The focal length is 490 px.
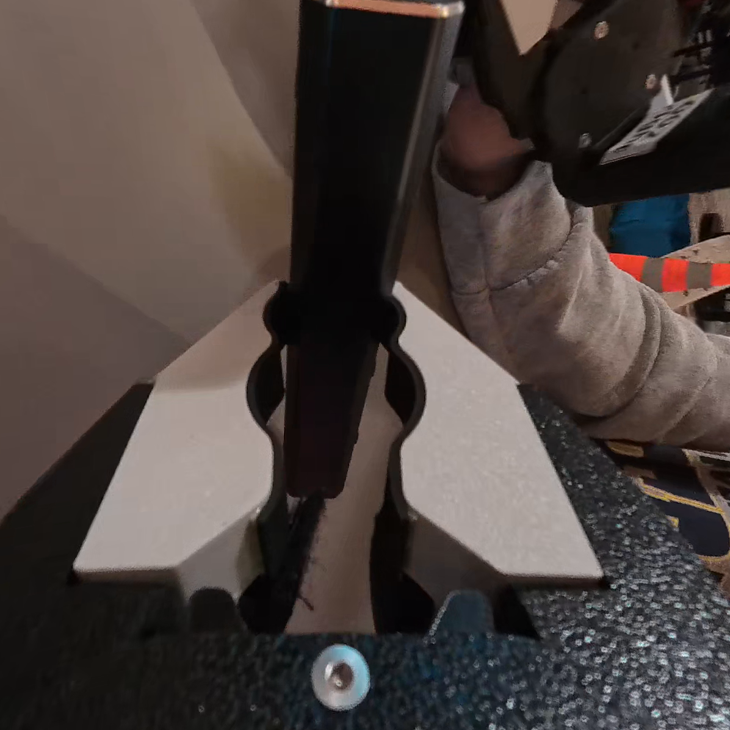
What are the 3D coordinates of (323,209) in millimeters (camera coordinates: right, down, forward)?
(-8, -29, 89)

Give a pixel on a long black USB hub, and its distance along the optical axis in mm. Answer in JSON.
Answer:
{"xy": [361, 193], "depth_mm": 87}

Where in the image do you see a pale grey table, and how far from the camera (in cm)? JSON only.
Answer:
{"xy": [2, 67], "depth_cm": 13.7}

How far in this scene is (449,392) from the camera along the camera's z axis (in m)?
0.095

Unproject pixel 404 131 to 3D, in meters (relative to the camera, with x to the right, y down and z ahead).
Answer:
(0.006, -0.038, 0.078)

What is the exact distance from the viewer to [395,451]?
8.2 centimetres

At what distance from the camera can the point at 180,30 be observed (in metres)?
0.175

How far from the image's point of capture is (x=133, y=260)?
173 millimetres

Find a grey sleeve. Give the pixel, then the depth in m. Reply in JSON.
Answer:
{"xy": [560, 295], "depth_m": 0.315}

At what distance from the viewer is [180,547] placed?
6.6cm

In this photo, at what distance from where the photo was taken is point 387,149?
81mm

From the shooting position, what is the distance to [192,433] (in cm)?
8.3

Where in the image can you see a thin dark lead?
(297, 549)

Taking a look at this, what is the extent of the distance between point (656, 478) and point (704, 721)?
40.3cm

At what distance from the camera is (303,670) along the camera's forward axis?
52 millimetres
